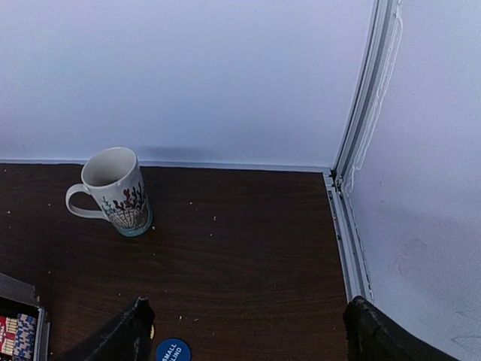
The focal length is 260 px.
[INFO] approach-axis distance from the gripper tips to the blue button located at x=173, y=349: 10.6 centimetres
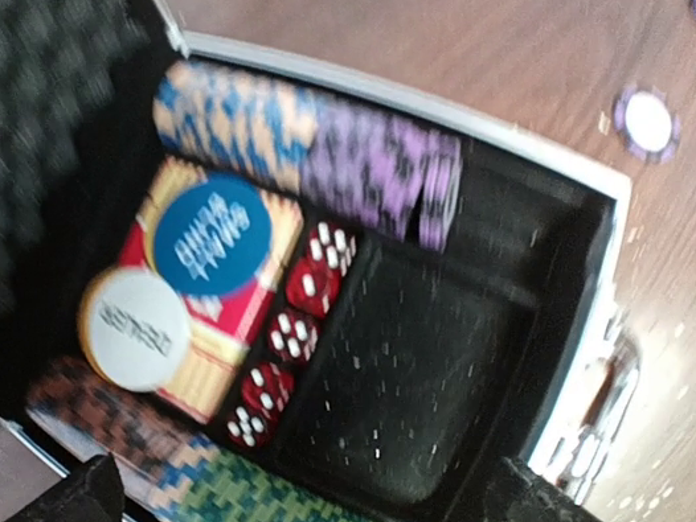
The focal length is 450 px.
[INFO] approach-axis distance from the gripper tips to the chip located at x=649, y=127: 11.5 centimetres
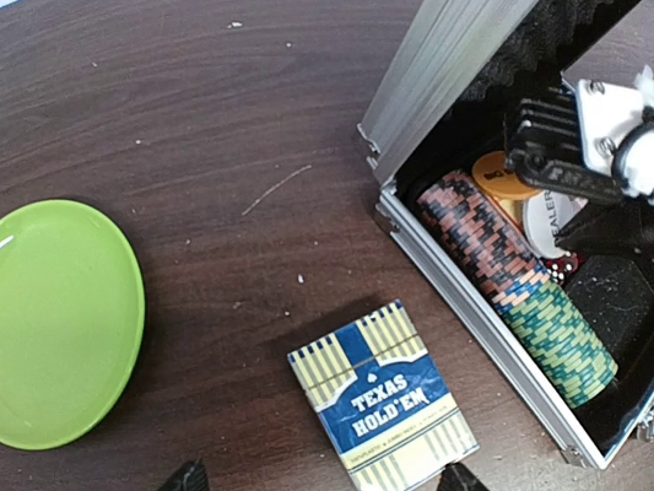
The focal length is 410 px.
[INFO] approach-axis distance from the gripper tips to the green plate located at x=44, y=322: 11.6 centimetres
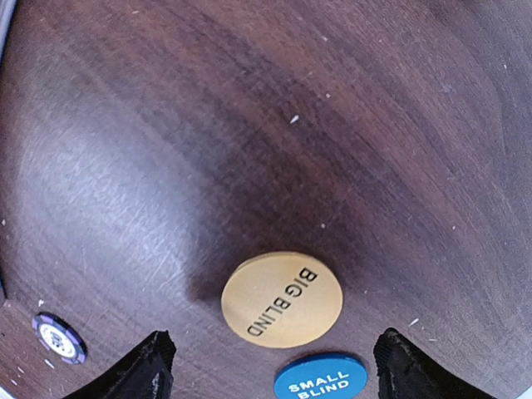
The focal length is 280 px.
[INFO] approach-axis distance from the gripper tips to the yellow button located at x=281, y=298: 1.6 centimetres
